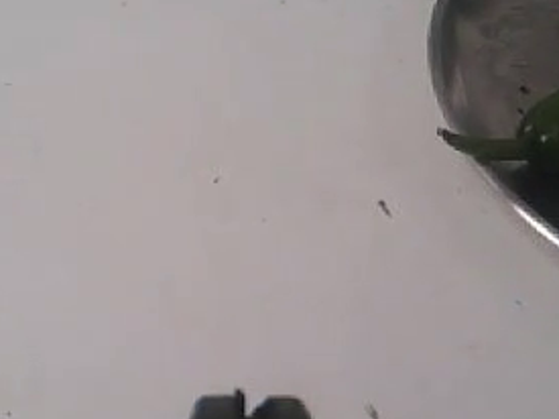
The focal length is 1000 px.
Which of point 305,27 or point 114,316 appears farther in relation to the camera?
point 305,27

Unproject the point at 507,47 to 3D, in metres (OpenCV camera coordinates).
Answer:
(0.086, -0.061, 0.385)

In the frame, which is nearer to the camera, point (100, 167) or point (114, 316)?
point (114, 316)

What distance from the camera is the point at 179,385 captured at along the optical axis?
10.91 inches

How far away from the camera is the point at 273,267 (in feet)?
1.018

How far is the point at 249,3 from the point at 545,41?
12.2 centimetres

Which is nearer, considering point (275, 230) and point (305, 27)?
point (275, 230)

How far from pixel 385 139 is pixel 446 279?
6.9 cm

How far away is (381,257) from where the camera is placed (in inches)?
12.38

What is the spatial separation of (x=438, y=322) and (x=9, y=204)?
0.477ft

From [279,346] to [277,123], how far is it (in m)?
0.104

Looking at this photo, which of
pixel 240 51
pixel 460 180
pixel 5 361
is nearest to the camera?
pixel 5 361

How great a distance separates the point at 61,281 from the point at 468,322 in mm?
123

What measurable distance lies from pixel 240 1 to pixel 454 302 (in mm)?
183

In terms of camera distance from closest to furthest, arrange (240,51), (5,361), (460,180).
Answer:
(5,361) → (460,180) → (240,51)

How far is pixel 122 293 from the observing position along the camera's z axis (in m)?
0.302

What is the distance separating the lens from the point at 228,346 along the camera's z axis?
28.7cm

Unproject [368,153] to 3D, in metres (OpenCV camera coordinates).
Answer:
(0.031, -0.020, 0.351)

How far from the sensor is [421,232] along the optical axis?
322 millimetres

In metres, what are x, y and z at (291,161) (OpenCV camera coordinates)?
(0.004, -0.017, 0.347)

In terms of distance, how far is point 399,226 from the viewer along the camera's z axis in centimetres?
32.4

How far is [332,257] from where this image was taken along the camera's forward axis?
1.031 feet

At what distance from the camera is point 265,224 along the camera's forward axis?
325 mm
